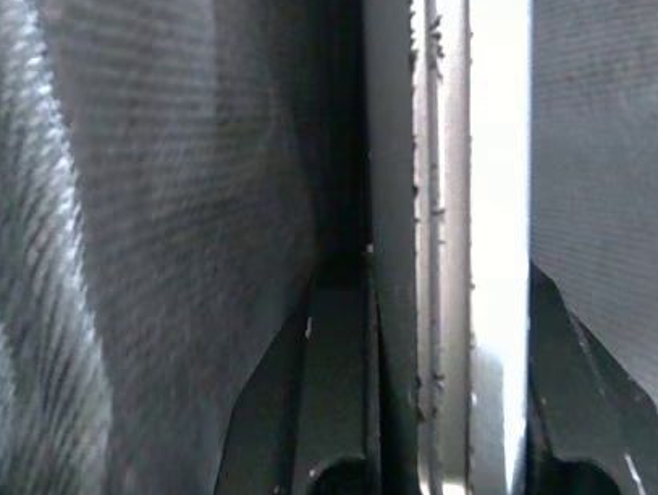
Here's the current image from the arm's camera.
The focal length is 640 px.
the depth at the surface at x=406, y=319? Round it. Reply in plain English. The surface at x=406, y=319 is at a depth of 6cm.
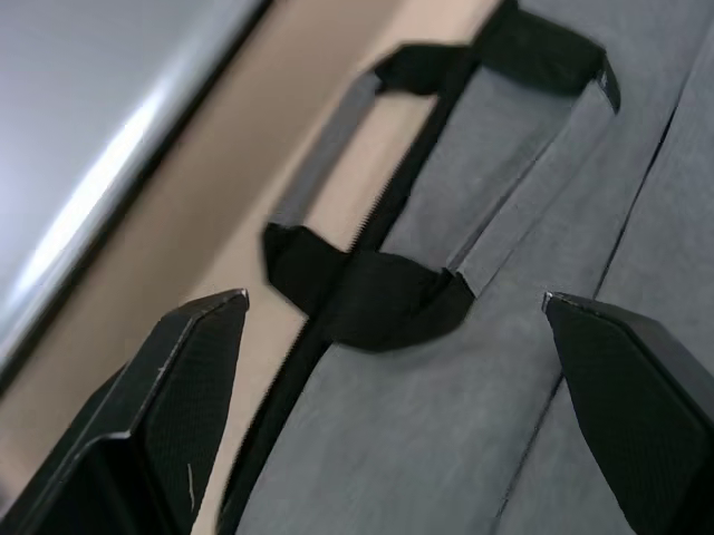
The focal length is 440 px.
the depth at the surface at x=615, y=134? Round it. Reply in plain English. The surface at x=615, y=134 is at a depth of 17cm.
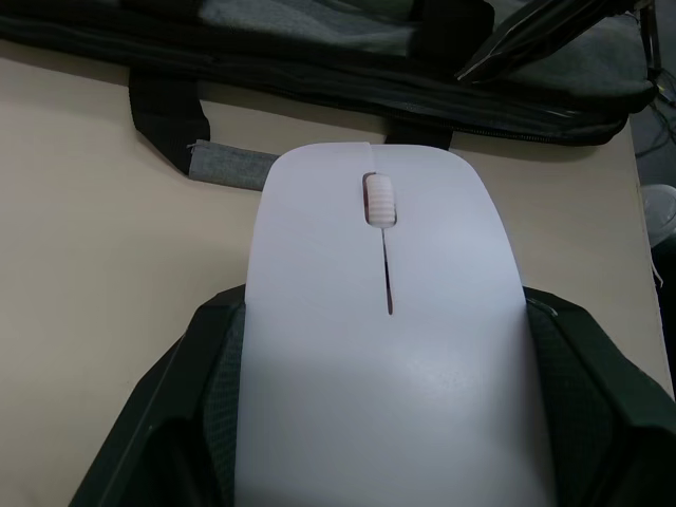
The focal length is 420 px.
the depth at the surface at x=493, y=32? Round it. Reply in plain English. The surface at x=493, y=32 is at a depth of 19cm.
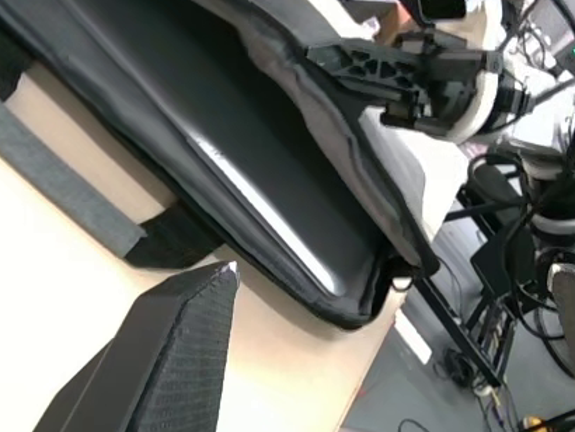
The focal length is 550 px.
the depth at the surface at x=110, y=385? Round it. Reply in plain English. The surface at x=110, y=385 is at a depth of 7cm.
